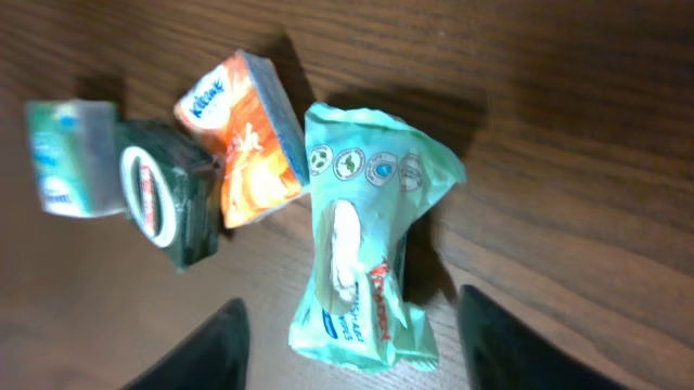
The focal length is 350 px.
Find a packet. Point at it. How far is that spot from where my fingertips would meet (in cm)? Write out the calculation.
Where the fingertips would meet: pixel (343, 322), depth ~ 9.5 cm
Packet: pixel (73, 124), depth ~ 21.1 cm
Ahead = object depth - fingertip depth = 21.1 - 9.5 = 11.6 cm
Right of the fingertips ~ -16.3 cm
Down from the fingertips ~ -7.7 cm
Distance = sqrt(ahead**2 + right**2 + down**2) = sqrt(11.6**2 + (-16.3)**2 + (-7.7)**2) = 21.4 cm
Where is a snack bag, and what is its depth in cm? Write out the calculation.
Pixel: (234, 112)
Opposite edges: (215, 69), (277, 207)
Size in pixels = sqrt((277 - 215)**2 + (207 - 69)**2) = 151 px
Physical size ~ 7.2 cm
Distance = focal length * physical size / size in pixels = 350 * 7.2 / 151 = 16.7 cm
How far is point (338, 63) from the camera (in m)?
0.172
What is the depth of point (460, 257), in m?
0.161
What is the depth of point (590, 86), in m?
0.134
